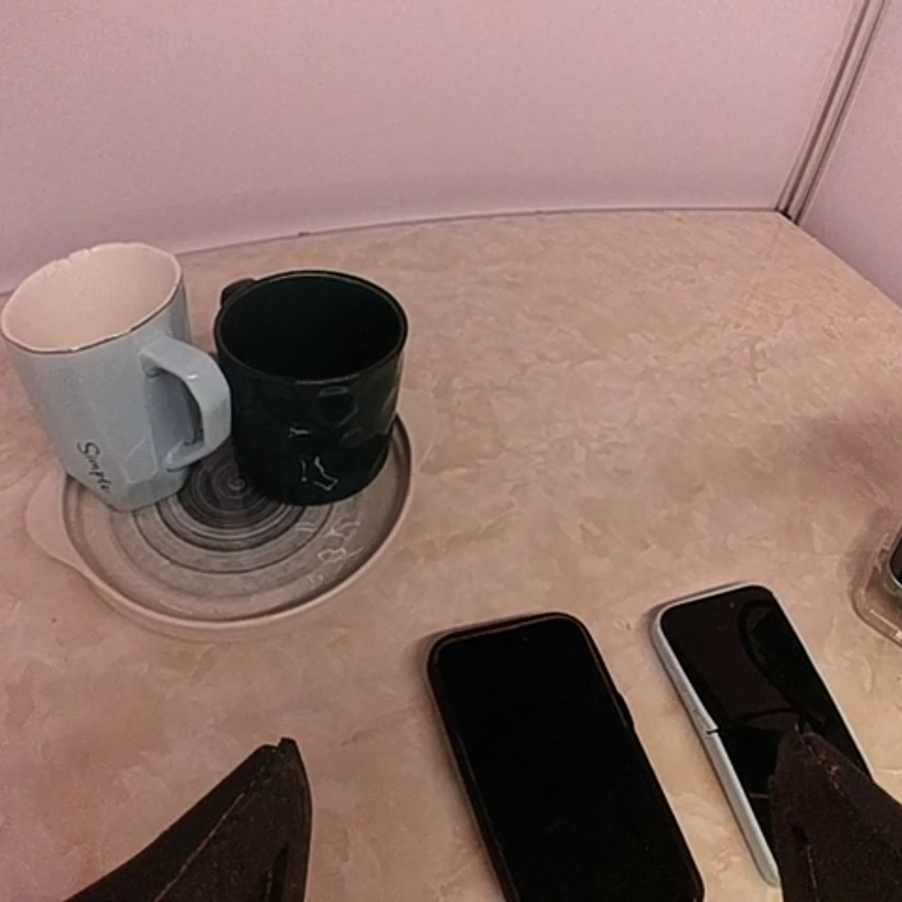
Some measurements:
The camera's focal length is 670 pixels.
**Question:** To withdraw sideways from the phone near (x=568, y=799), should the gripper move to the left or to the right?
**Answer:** left

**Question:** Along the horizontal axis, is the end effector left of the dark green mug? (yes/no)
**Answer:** no

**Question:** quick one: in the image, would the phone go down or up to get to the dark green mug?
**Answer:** up

